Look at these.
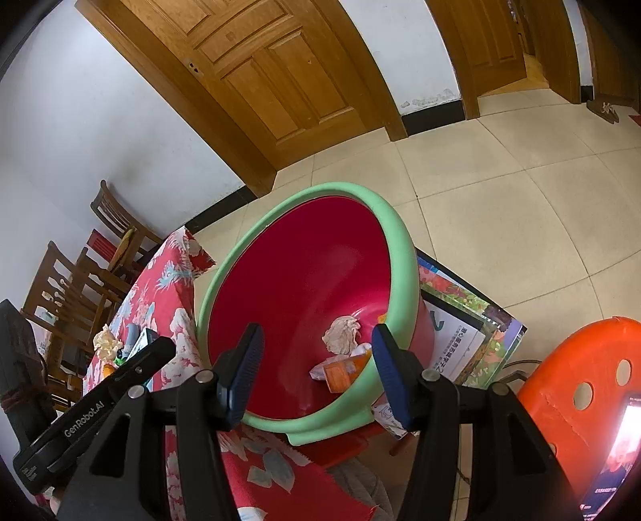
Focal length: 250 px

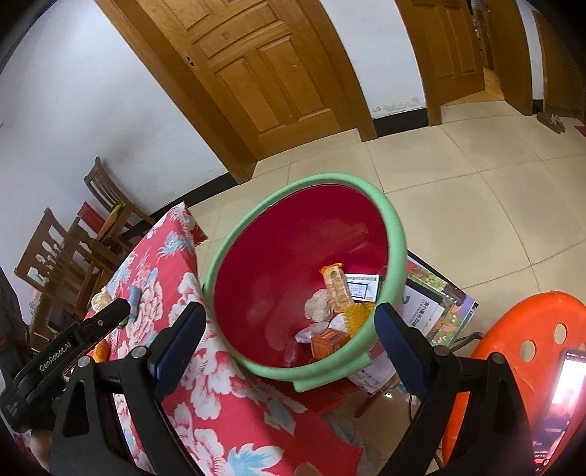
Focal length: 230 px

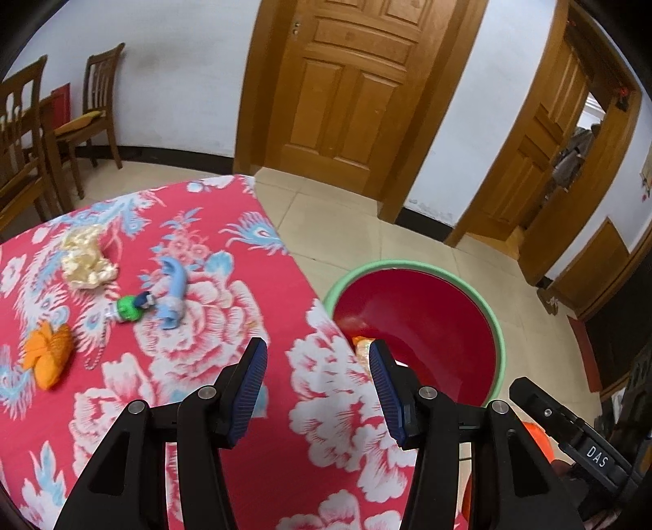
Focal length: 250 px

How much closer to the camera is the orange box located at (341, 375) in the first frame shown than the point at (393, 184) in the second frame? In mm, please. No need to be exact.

606 millimeters

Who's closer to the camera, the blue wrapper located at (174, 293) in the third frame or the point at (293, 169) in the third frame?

The blue wrapper located at (174, 293) in the third frame

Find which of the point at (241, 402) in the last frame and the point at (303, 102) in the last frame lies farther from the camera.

The point at (303, 102) in the last frame

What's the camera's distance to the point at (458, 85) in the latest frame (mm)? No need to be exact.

757 millimeters

